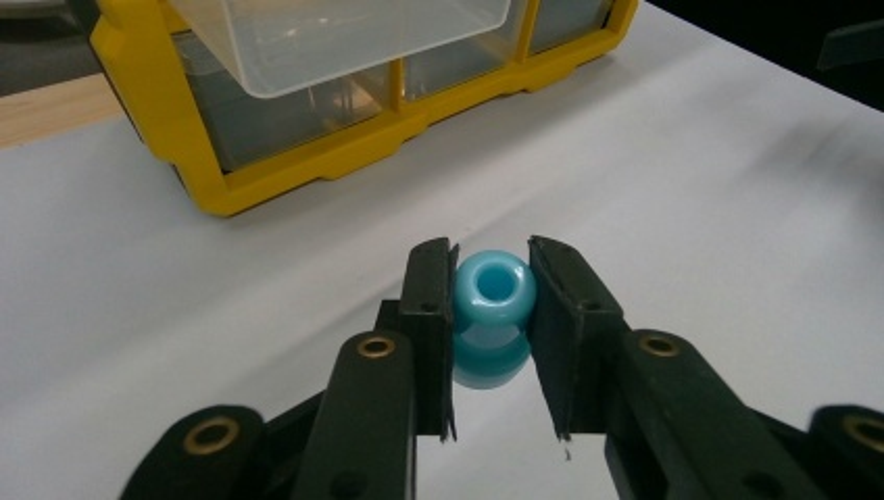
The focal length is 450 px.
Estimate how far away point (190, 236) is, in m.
0.25
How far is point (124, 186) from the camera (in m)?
0.27
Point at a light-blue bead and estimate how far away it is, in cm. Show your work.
Location: (495, 286)
Edge pixels: (495, 251), (495, 386)
Size in pixels = 386 - 251 = 135 px
Real size: about 2.9 cm
Depth = focal length * real size / size in pixels = 450 * 2.9 / 135 = 9.7 cm
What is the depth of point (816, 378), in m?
0.23
